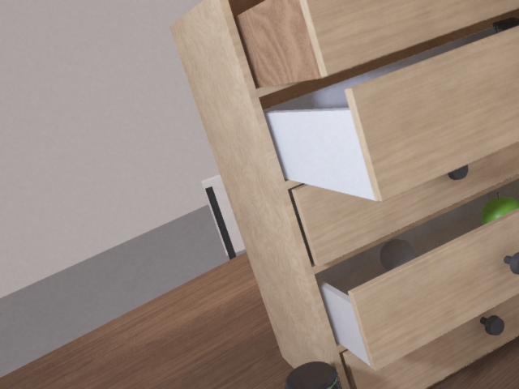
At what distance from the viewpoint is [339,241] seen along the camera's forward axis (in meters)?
0.698

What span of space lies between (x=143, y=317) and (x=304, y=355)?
614 millimetres

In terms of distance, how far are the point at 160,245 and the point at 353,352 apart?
4.065 m

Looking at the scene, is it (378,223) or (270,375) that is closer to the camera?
(378,223)

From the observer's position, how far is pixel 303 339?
0.821 metres

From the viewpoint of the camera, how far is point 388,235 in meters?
0.736

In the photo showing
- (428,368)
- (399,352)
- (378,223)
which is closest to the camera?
(399,352)

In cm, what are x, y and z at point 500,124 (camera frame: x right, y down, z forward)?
(22.2, -6.4, 52.2)

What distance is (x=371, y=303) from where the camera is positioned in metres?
0.636

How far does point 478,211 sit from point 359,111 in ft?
2.012

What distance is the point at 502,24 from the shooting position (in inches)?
28.48

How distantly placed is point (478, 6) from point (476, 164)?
271 mm

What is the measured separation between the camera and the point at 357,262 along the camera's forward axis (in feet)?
3.018

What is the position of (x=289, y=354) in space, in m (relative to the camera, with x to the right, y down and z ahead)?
(0.050, 0.263, 0.932)

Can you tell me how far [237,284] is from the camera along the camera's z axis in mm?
1366

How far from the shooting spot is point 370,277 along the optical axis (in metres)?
0.883

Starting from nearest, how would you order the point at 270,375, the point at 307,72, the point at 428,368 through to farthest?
1. the point at 307,72
2. the point at 428,368
3. the point at 270,375

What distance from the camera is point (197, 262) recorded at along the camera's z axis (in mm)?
3960

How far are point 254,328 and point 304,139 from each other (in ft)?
2.039

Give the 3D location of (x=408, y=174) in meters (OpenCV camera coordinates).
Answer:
(0.129, -0.017, 0.493)

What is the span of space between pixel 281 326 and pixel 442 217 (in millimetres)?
331

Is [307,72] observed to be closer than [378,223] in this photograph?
Yes
